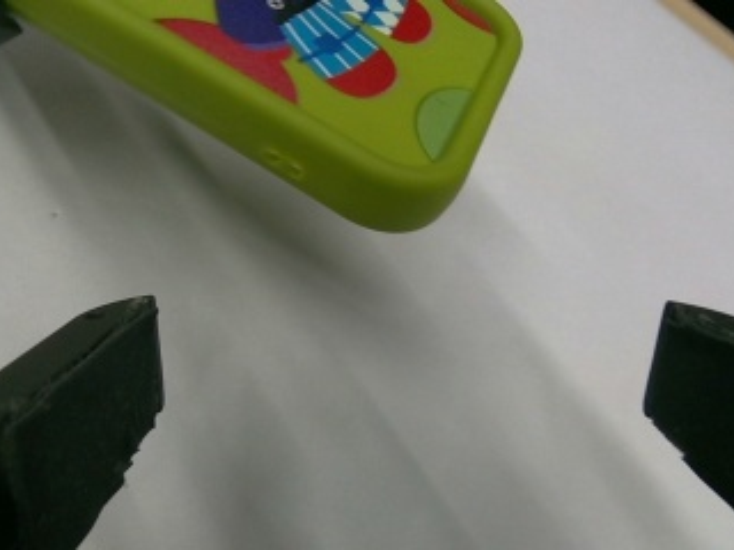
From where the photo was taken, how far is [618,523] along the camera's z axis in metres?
0.140

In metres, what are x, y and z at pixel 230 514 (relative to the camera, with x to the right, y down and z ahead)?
(-0.033, 0.057, 0.117)

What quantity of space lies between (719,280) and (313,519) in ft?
0.595

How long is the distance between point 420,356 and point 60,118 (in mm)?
139

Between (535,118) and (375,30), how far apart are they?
0.464 feet

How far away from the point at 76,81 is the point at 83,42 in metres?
0.102

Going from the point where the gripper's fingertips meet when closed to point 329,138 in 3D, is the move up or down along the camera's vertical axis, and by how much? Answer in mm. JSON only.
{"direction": "up", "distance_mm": 29}

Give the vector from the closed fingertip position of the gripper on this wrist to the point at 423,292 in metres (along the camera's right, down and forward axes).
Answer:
(0.012, -0.001, 0.049)

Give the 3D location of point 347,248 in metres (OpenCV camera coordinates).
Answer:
(-0.007, -0.009, 0.162)

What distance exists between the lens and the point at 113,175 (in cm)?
15.4

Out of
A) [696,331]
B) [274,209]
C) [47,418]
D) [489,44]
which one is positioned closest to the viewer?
[47,418]

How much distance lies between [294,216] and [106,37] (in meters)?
0.086

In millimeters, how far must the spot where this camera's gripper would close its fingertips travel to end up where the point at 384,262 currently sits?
52

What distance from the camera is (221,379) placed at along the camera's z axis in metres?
0.132

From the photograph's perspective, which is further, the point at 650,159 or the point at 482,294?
the point at 650,159

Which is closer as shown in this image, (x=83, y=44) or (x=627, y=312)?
(x=83, y=44)

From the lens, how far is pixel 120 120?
165 millimetres

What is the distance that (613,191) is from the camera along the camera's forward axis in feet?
0.694

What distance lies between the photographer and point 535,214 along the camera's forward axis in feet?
0.632

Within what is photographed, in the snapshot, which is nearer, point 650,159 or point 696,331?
point 696,331

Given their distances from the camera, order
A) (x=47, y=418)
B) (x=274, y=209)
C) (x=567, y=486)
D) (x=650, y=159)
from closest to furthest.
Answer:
(x=47, y=418), (x=567, y=486), (x=274, y=209), (x=650, y=159)

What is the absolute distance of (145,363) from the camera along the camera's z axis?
0.250ft

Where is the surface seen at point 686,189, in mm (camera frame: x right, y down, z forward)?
(143, -38, 225)

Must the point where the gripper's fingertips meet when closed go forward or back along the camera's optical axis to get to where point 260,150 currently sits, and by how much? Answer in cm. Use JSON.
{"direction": "back", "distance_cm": 2.6}

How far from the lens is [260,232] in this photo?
15.7 centimetres

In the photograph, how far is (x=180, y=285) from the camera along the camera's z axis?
142mm
